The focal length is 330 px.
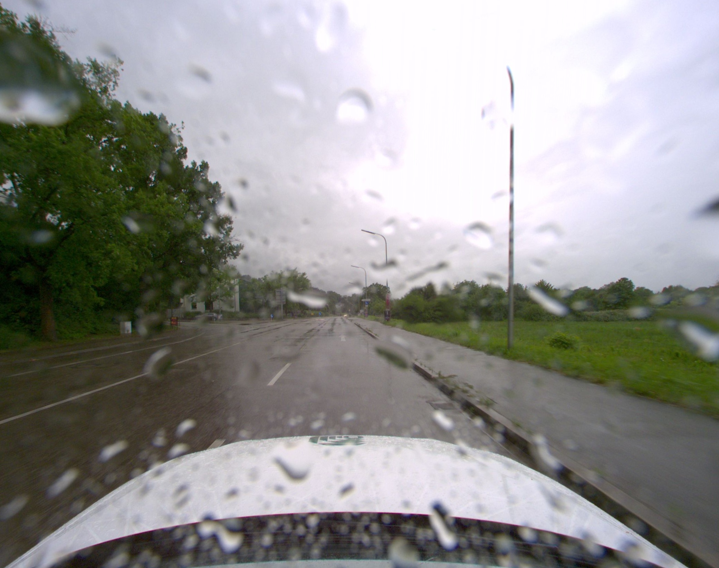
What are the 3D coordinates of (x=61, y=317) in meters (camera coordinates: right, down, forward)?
(-18.06, 1.98, 18.60)

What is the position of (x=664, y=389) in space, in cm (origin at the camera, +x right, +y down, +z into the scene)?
(421, 147, 497)

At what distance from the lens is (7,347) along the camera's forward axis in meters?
13.6

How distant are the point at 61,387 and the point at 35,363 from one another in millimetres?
6028

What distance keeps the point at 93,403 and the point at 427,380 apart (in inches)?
250

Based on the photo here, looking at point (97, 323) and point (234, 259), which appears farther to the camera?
point (234, 259)

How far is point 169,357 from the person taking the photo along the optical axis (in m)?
10.9

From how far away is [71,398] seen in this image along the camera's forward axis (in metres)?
5.43

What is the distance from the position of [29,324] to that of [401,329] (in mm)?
21553

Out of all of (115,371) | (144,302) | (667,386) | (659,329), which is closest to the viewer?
(667,386)

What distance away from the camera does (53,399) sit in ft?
17.7

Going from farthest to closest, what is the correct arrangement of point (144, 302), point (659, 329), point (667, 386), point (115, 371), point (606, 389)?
1. point (659, 329)
2. point (144, 302)
3. point (115, 371)
4. point (606, 389)
5. point (667, 386)

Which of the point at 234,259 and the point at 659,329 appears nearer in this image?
the point at 234,259

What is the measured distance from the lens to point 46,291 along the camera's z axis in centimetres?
1594

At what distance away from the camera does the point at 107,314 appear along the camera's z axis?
25.8 meters

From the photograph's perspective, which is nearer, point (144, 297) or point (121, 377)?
point (121, 377)

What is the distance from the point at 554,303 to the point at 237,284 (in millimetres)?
73866

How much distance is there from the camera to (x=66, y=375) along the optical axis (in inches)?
300

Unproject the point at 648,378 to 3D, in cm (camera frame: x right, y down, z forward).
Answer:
(436, 145, 543)

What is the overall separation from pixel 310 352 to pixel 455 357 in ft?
16.8

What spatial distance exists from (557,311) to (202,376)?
293 feet

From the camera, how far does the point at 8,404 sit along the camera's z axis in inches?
204

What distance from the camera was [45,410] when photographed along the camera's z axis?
4.83m
